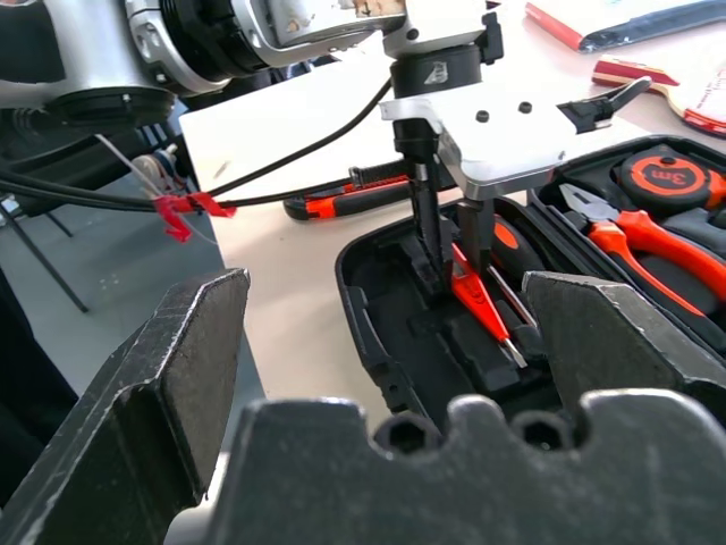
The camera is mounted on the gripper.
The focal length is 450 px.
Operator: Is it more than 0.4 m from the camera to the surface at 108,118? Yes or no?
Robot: no
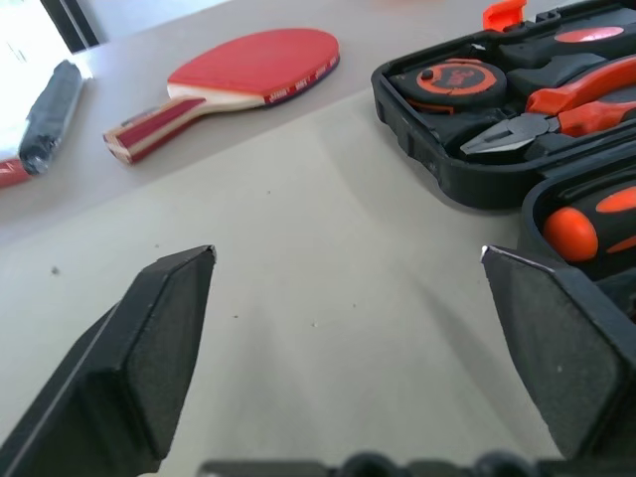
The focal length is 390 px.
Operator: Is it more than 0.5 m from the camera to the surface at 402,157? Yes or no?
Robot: no
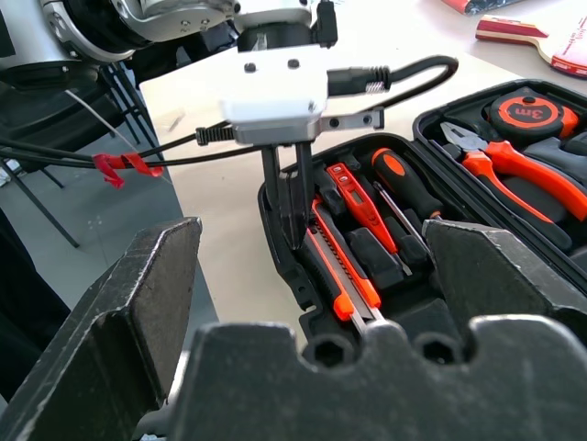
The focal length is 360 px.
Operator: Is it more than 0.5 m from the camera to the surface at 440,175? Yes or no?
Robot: no
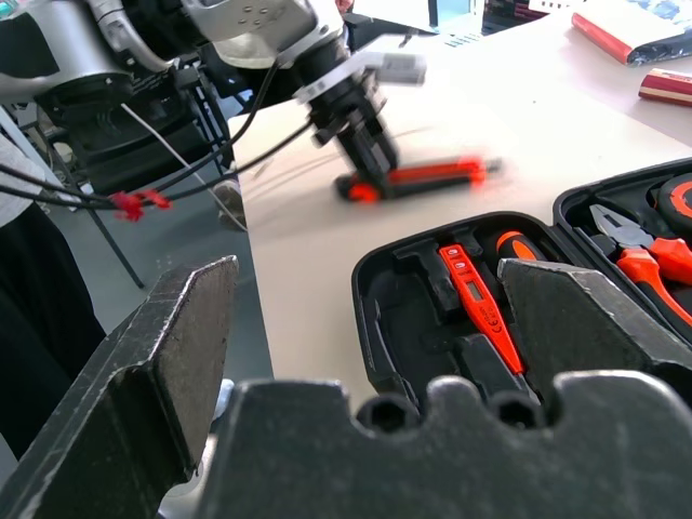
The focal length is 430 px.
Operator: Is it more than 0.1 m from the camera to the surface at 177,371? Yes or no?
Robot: no
